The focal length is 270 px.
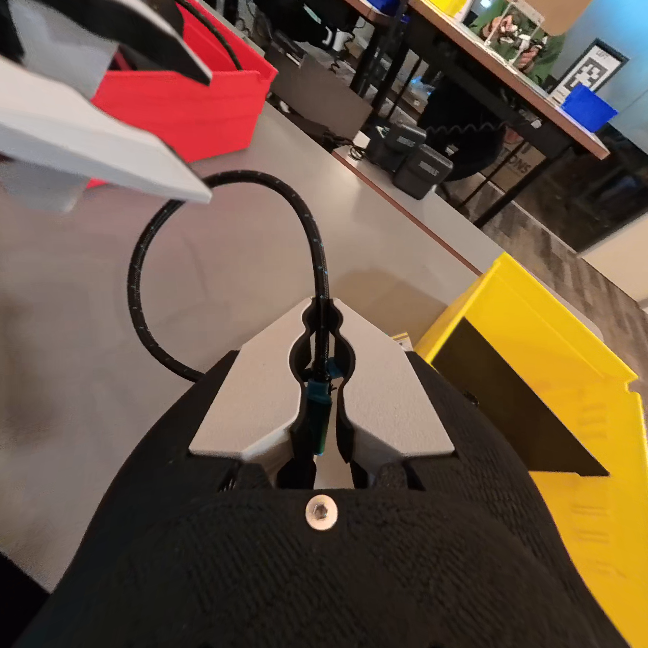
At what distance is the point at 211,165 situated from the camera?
0.356 metres

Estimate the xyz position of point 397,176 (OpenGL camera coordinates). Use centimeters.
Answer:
(14.3, 28.8, -53.1)

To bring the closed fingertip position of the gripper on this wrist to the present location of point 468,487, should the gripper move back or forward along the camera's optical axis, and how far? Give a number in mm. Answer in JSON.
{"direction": "back", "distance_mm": 96}

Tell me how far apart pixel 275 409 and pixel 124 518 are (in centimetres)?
3.7

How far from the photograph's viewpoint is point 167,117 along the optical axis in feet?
0.909

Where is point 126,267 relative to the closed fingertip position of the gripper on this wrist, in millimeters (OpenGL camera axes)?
(-177, 37, -91)

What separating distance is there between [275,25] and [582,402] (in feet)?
8.869

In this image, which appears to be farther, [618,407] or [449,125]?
[449,125]

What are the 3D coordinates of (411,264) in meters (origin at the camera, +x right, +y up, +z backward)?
(0.140, 0.095, -0.435)

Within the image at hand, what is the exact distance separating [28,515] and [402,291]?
39.6 centimetres

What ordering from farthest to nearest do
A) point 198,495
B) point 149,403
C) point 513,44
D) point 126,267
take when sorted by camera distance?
point 513,44 → point 126,267 → point 149,403 → point 198,495

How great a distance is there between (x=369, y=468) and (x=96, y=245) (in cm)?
29.6

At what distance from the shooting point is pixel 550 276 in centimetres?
260.1

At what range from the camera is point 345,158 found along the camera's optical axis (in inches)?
20.46

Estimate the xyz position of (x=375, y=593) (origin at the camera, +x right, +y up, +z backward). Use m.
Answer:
(0.008, -0.041, -0.041)

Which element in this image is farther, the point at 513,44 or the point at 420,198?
the point at 513,44

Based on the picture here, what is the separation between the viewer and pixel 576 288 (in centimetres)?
271.8

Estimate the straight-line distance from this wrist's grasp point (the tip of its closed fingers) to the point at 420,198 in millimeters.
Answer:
508

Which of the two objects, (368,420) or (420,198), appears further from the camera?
(420,198)

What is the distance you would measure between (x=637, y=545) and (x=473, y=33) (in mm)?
2385

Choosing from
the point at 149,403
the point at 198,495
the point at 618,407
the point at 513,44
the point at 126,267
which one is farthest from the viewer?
the point at 513,44

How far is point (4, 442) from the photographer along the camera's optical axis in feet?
0.531

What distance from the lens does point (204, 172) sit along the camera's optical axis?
0.345 meters

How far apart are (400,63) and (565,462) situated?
84.17 inches

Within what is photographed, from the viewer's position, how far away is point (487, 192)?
3.082 m

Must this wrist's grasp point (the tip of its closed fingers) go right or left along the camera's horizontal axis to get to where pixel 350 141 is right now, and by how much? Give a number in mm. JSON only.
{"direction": "right", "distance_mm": 56}

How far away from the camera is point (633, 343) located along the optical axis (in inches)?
102.58
